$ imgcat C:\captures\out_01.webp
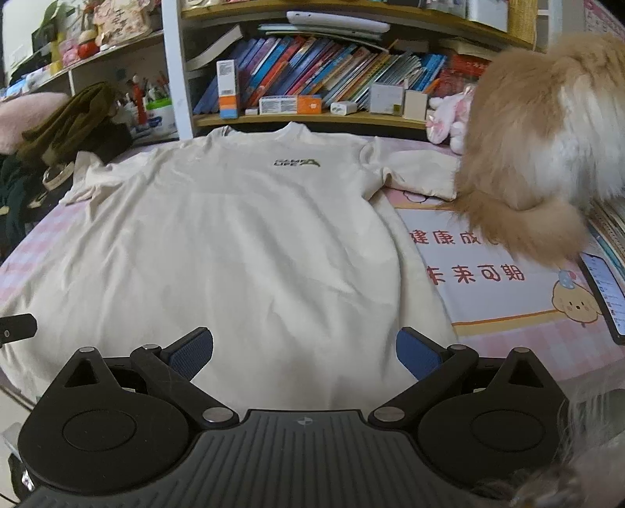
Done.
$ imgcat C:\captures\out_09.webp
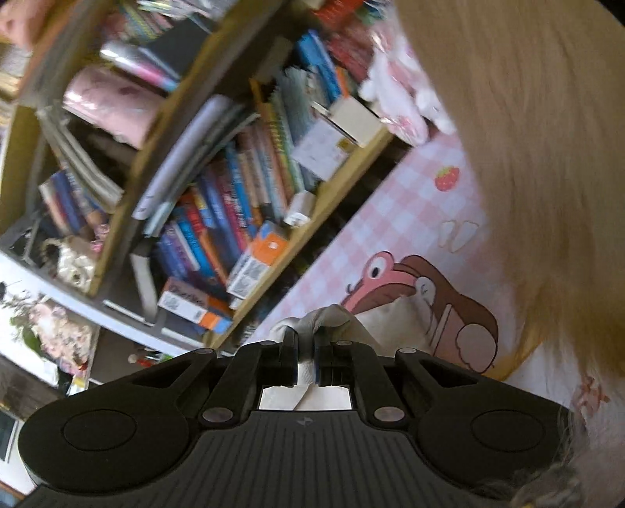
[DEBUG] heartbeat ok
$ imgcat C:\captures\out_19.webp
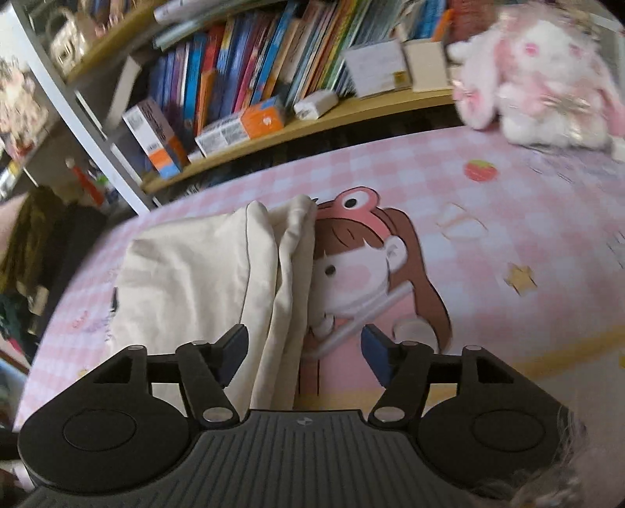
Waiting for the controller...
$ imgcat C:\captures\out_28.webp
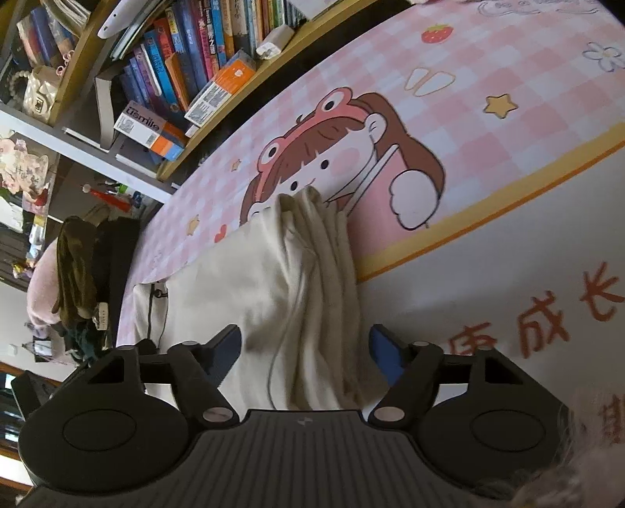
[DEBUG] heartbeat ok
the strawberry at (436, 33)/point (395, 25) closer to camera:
The strawberry at (436, 33).
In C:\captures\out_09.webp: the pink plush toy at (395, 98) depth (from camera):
12.8 inches.
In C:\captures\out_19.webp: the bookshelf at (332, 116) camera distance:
14.8 inches.
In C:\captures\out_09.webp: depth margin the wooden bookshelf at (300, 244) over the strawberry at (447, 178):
6.8 inches.
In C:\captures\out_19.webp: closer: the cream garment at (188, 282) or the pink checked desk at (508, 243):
The pink checked desk.
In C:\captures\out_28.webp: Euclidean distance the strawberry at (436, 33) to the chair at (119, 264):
30.1 inches.
